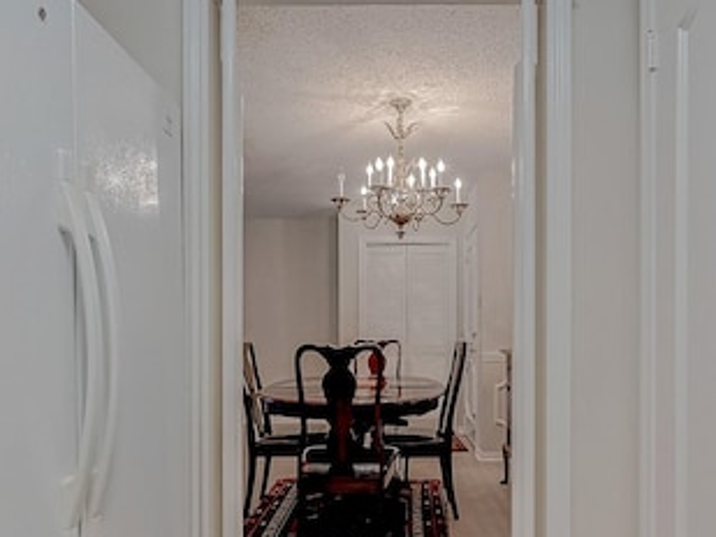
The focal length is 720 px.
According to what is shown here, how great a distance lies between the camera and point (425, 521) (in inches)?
154

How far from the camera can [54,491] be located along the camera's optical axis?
44.3 inches

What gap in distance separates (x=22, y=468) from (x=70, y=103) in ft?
1.94

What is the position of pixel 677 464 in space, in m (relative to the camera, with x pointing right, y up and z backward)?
(0.74, -0.45, -1.61)

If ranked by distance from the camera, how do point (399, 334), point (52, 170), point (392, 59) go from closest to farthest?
point (52, 170)
point (392, 59)
point (399, 334)

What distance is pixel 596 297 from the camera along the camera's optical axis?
191 cm

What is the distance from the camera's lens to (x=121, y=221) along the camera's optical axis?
144 centimetres

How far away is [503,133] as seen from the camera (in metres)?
4.70

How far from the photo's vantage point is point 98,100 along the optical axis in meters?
1.34

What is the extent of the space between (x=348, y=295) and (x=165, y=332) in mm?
5527

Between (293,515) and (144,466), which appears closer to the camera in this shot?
(144,466)

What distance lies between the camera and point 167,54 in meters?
1.97

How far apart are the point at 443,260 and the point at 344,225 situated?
106 cm

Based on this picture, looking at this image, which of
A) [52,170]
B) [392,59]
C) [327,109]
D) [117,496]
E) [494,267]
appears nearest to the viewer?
[52,170]

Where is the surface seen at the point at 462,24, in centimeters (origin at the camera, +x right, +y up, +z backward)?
(44, 102, -305)

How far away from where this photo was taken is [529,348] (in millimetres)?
1957

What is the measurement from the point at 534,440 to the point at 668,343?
47 cm

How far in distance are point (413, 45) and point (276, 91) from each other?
36.0 inches

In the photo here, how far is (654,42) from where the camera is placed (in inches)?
71.2

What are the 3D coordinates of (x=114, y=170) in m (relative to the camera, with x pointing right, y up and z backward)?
(-0.47, 0.19, -1.41)

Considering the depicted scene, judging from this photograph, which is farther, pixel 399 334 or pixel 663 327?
pixel 399 334

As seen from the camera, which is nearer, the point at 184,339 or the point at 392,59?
the point at 184,339

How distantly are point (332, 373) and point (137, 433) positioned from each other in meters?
1.85
